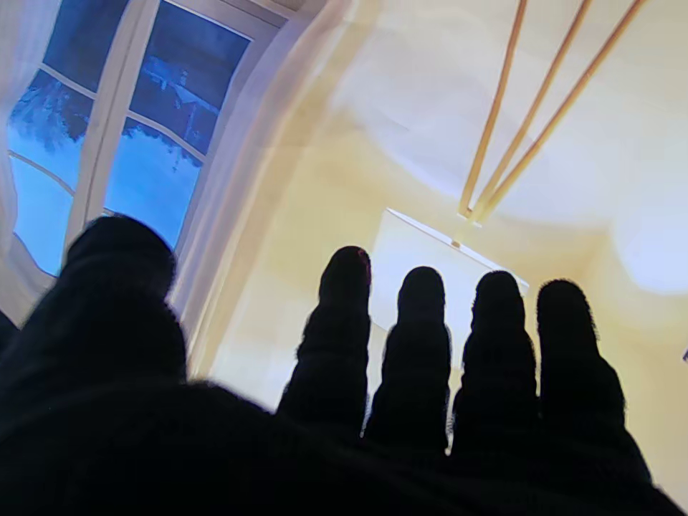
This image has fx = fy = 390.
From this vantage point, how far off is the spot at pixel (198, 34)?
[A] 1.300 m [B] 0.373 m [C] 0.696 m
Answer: C
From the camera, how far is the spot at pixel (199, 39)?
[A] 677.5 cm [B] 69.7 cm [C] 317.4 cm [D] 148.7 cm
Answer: B
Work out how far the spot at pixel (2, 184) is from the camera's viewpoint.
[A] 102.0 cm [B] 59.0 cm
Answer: A
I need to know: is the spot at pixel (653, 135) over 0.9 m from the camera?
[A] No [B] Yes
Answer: A
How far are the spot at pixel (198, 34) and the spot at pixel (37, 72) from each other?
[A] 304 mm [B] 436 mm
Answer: B
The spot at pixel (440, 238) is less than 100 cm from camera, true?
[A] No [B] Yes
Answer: B
